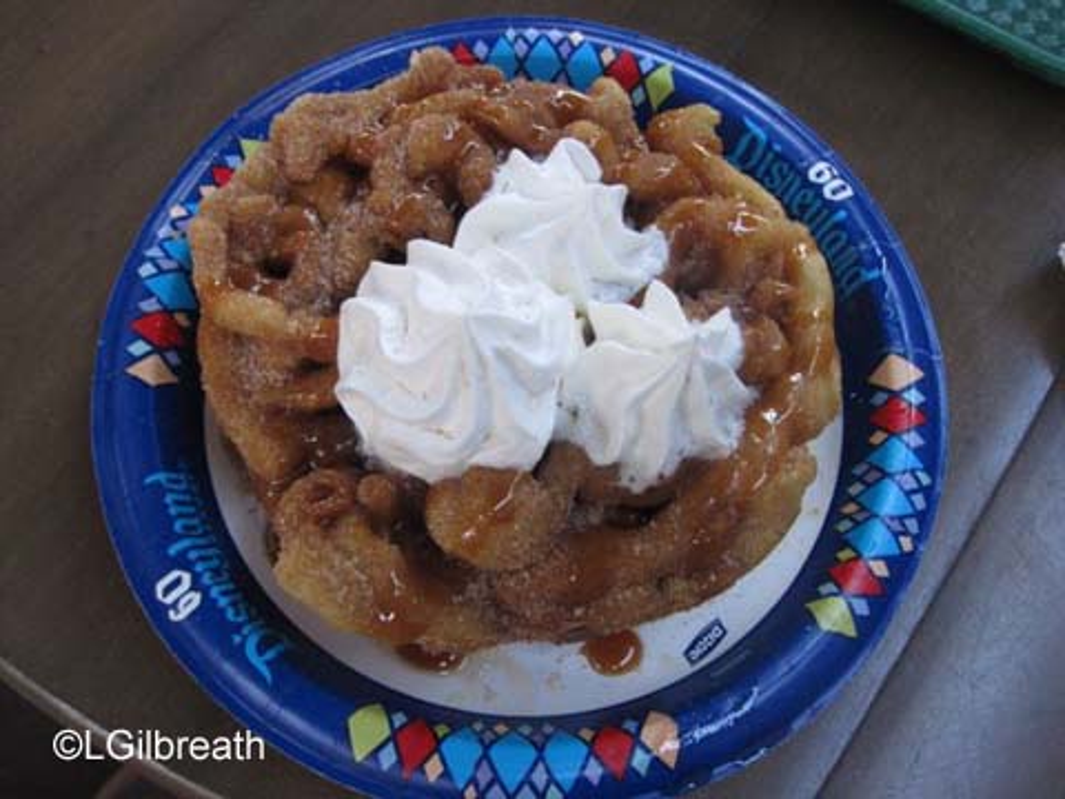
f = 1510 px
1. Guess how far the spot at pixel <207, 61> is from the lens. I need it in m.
approx. 0.499 meters
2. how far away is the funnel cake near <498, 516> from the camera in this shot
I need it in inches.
approx. 14.6 inches
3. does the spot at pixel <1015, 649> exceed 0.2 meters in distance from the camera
yep
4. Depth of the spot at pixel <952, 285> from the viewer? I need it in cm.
approx. 47.8 centimeters
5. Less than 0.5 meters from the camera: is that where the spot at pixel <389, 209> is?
yep
